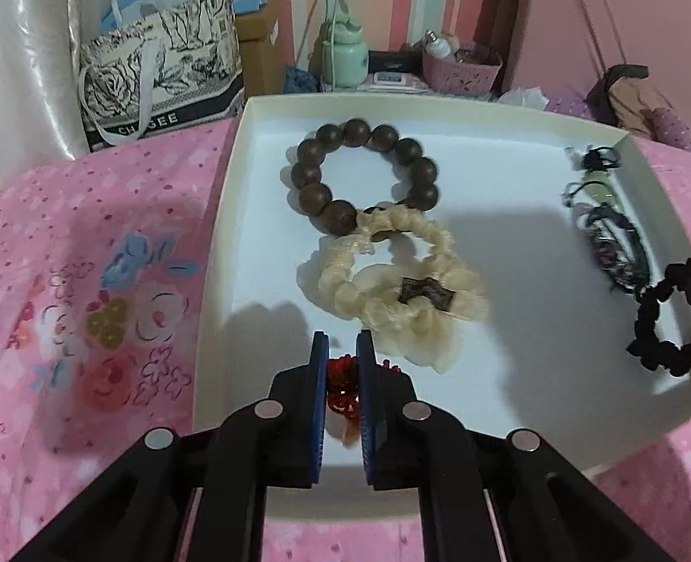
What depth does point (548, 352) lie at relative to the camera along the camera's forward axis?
0.172 meters

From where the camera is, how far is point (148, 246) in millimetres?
176

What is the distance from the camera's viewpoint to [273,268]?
0.190 m

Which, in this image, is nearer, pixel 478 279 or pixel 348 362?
pixel 348 362

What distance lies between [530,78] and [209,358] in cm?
91.4

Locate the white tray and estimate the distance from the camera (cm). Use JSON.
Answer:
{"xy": [227, 258], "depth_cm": 17.5}

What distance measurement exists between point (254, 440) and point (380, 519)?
0.260 feet

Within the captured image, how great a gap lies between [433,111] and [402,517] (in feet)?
0.793

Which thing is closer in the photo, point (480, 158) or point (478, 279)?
point (478, 279)

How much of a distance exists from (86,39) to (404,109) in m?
0.459

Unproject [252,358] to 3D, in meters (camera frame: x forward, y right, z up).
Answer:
(0.167, -0.045, -0.038)

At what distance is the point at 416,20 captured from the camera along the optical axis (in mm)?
697

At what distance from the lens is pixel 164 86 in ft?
1.235

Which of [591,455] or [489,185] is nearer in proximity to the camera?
[591,455]

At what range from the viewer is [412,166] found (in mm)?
210

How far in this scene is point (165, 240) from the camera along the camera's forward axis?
0.182 meters

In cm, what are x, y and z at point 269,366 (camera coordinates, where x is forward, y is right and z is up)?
(16.6, -3.7, -4.2)

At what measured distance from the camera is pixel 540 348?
173 millimetres
